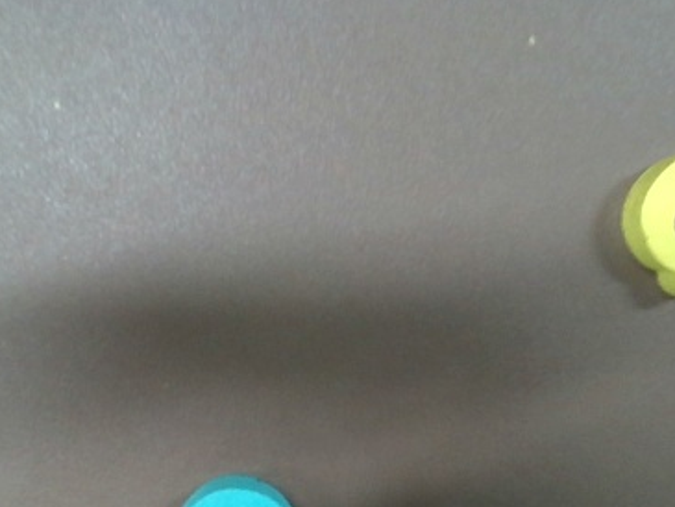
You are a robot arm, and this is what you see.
Question: Could you check if point 163,137 is closer to the camera than 31 cm? Write 1 for yes and 0 for no.
Answer: 1

Question: Give me the range from the camera to point 241,78. Tell me briefly.
Answer: 13.7 cm or so.

Question: Estimate the camera's range to point 389,322. Tell me briefly.
Answer: Around 14.3 cm.

Question: How far is point 163,137 to point 442,404? Tell me briefly.
Answer: I'd say 7.6 cm.

Question: Give me the range from the camera to point 442,404. Tell me briefly.
Answer: Approximately 14.6 cm.

Question: From this vantage point, how far off is point 108,143? Tell me briefly.
Answer: Approximately 13.2 cm.

